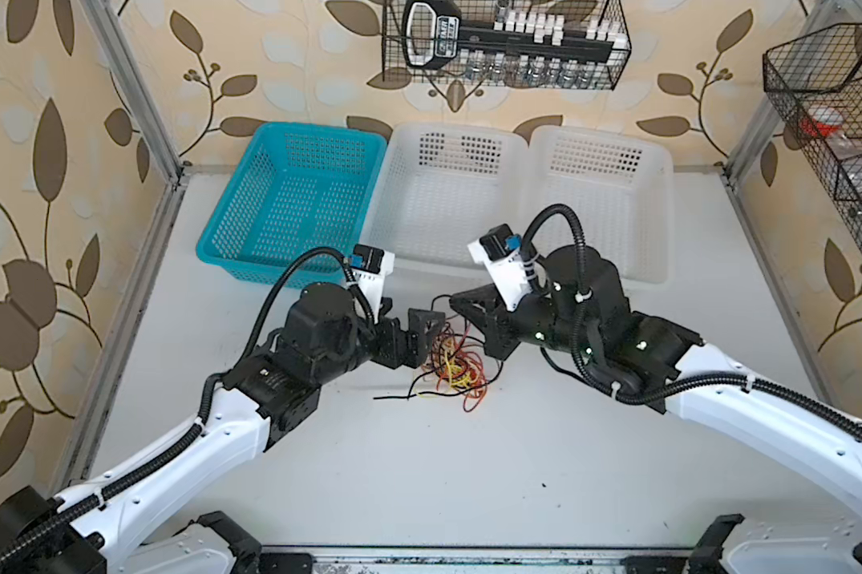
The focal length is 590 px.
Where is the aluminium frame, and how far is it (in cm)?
(113, 26), 99.8 cm
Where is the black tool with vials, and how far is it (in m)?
(526, 46), 0.838 m
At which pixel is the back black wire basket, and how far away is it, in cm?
(452, 17), 83.1 cm
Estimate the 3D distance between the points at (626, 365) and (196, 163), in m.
1.01
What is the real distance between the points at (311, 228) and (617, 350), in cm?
68.4
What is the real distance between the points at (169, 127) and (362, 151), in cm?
39.4
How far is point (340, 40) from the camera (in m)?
1.02
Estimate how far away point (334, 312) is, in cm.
60.6
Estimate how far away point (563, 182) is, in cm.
119.3
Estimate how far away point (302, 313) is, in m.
0.60
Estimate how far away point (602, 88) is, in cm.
90.2
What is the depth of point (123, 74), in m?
1.05
